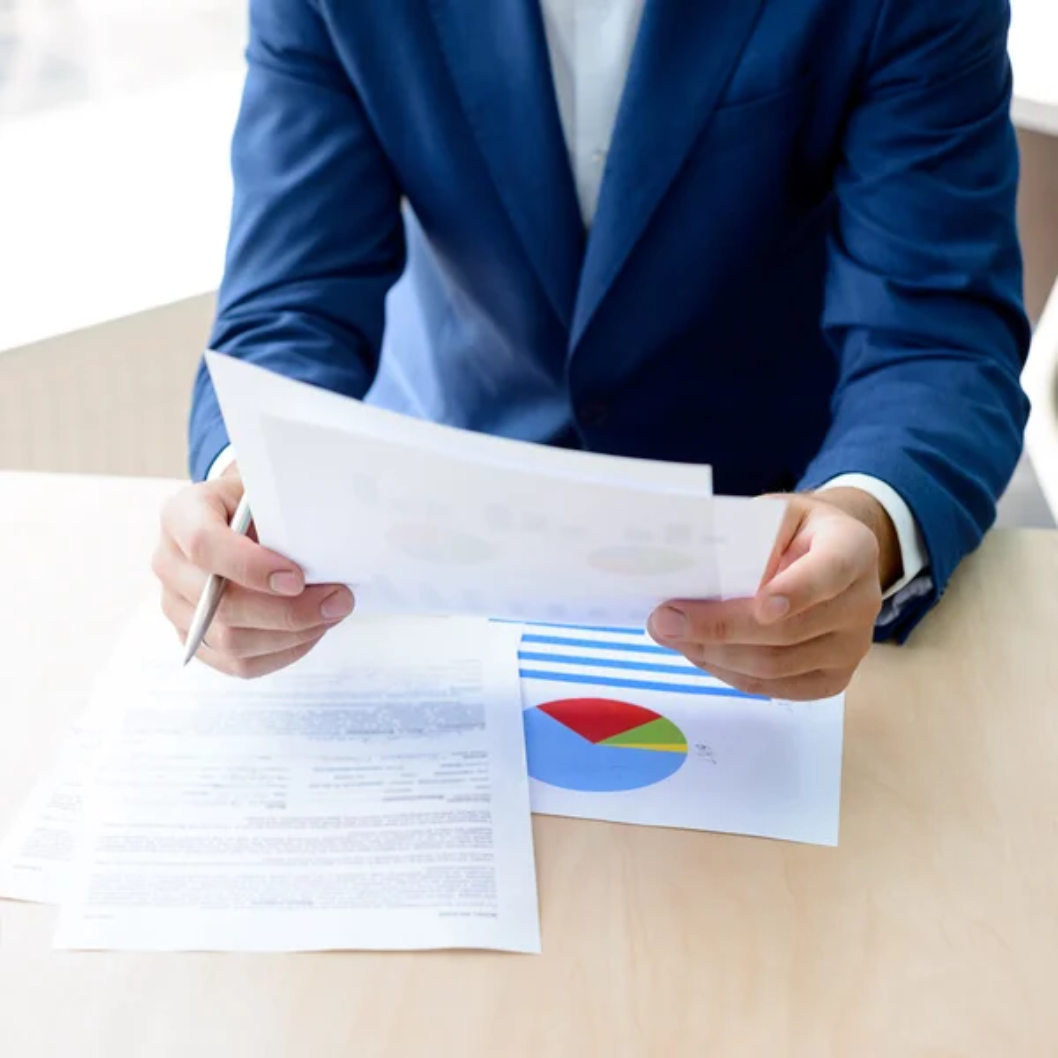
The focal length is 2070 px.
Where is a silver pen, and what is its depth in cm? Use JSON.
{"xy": [214, 588], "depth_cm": 113.3}
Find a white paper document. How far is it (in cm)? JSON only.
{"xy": [478, 512], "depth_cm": 103.3}
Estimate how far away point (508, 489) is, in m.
1.016
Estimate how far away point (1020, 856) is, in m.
1.110
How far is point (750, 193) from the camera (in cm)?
146.0
